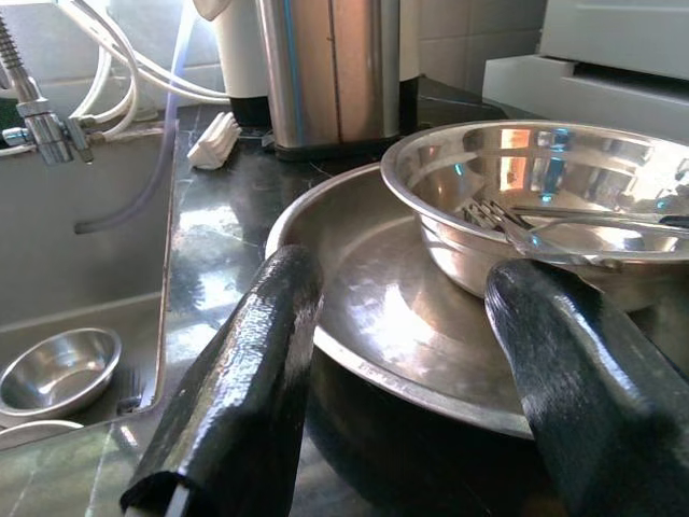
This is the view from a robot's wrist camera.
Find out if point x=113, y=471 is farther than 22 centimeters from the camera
no
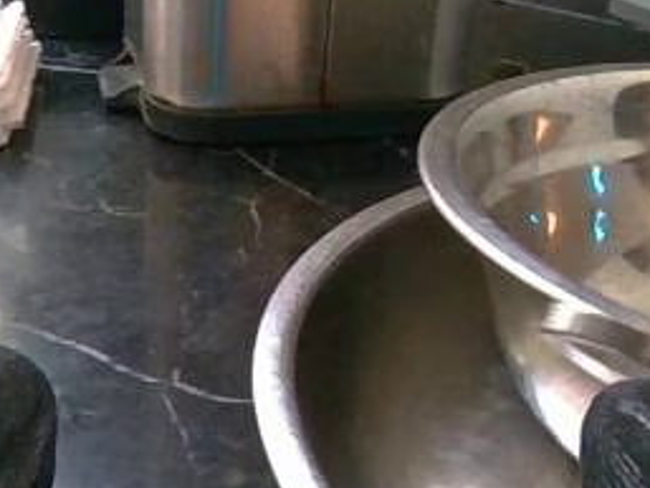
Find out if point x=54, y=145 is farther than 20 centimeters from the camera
yes
